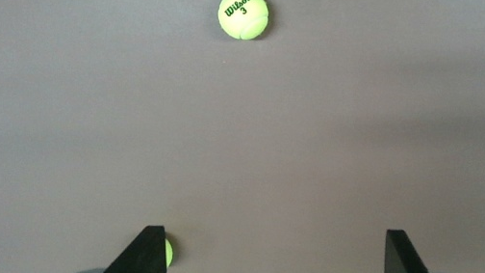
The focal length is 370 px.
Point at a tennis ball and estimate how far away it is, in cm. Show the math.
Location: (243, 11)
Edges: (218, 14), (268, 14)
Apparent size = 268 − 218 = 50 px
True size ≈ 6.6 cm
Distance from the camera = focal length × true size ÷ apparent size = 370 × 6.6 ÷ 50 = 48.8 cm
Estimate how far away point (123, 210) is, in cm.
63.3
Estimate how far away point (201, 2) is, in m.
0.552
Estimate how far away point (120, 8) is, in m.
0.558
